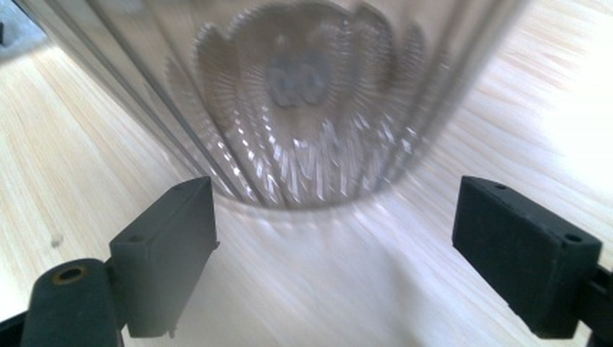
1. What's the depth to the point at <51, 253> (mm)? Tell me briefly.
In this image, the depth of the point at <51, 253> is roughly 149 mm.
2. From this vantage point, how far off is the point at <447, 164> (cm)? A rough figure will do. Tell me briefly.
The z-distance from the camera to the point at <447, 164> is 16 cm.
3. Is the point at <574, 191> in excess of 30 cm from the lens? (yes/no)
No.
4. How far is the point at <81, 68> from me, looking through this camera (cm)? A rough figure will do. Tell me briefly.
The range from the camera to the point at <81, 68> is 21 cm.
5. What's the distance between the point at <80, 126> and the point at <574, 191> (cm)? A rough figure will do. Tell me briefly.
Between the point at <80, 126> and the point at <574, 191>, the distance is 27 cm.
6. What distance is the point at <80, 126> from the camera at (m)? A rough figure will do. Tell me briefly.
Measured from the camera, the point at <80, 126> is 0.19 m away.
